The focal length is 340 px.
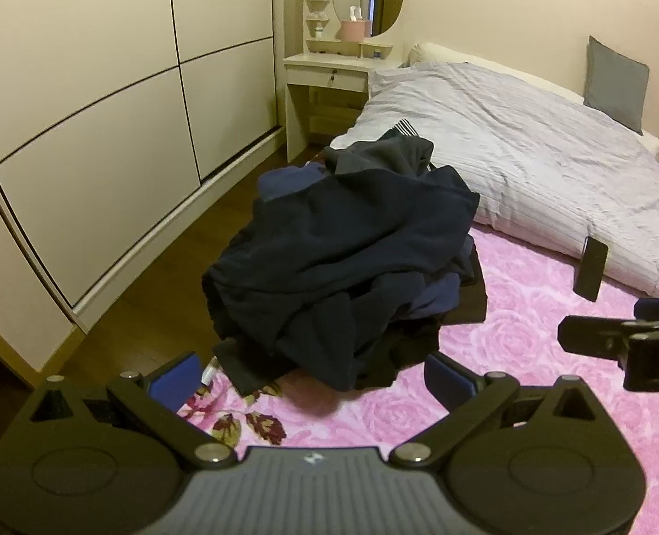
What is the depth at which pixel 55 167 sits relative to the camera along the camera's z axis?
738 mm

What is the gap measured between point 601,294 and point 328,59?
1.403 metres

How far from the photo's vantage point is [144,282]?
3.913ft

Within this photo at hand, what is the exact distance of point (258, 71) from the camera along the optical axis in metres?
1.365

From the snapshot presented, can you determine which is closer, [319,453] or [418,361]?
[319,453]

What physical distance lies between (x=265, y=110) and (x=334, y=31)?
0.518m

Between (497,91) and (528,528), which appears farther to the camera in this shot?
(497,91)

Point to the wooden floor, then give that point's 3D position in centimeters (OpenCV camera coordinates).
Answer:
[151,273], at (-69.5, 1.7, 122.2)

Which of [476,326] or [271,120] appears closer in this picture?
[476,326]

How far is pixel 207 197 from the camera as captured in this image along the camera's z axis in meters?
1.414

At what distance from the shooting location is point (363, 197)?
479mm

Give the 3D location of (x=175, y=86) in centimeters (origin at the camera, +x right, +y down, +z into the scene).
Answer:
(-54.3, -66.1, 102.4)

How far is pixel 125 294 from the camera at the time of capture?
1152 mm

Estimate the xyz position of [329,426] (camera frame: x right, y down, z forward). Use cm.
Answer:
(0.2, 23.5, 47.3)

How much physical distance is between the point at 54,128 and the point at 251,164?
100.7cm

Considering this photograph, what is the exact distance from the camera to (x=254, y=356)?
52.3 centimetres

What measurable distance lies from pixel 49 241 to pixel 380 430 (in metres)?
1.042

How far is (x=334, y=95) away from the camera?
149.6 centimetres
